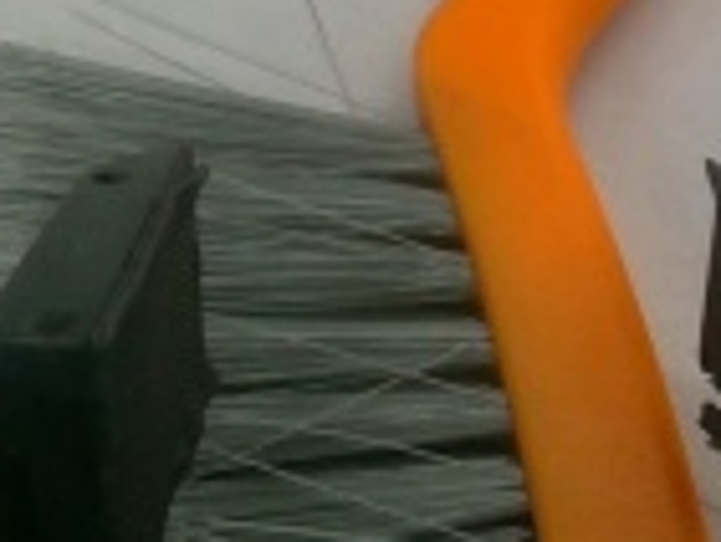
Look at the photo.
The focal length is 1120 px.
Report the depth value at pixel (718, 99). A rough figure will do.
about 15 cm
How far from the camera would you say the brush at (580, 222) is? A rough figure will do.
about 12 cm
Of pixel (365, 23) and pixel (150, 416), which sits deeper in the scene?
pixel (365, 23)
Distance of pixel (248, 201) from the lens? A rough figure will do.
about 14 cm
